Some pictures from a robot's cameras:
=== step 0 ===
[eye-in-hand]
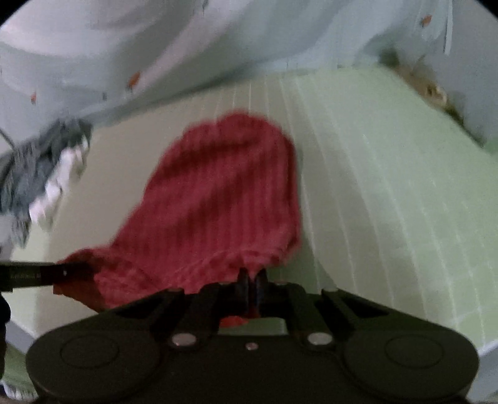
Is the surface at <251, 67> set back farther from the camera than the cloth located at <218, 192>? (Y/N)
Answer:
Y
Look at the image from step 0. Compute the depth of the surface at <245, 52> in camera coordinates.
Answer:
~48.3 centimeters
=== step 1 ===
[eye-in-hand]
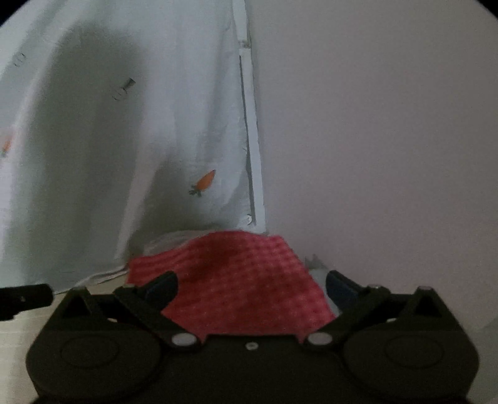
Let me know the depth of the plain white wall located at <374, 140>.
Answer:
~26.9 centimeters
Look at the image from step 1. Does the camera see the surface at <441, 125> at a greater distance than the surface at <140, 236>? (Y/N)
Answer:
N
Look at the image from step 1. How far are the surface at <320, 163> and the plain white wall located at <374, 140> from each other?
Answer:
~12.1 centimeters
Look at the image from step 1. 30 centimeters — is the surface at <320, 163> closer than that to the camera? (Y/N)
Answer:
N
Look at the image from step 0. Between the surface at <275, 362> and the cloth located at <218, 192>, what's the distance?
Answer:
~24.3 centimeters
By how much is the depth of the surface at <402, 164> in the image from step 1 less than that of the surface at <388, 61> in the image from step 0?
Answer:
24.1 centimeters
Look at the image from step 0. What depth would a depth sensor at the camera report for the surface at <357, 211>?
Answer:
~25.5 centimeters
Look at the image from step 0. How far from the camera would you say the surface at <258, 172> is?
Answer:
~28.8 centimeters
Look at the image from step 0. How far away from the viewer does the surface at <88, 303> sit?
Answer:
~15.8 centimeters
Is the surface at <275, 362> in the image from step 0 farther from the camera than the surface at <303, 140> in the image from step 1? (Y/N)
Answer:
N
